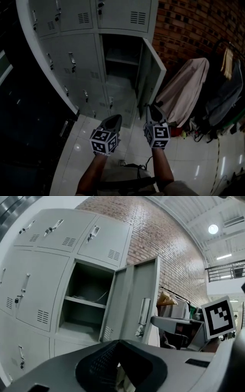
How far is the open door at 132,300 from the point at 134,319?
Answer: That's roughly 7.4 cm.
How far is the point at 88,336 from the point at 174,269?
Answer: That's roughly 186.5 cm.
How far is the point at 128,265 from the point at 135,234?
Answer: That's roughly 119.3 cm.
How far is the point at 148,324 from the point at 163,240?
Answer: That's roughly 199.7 cm.
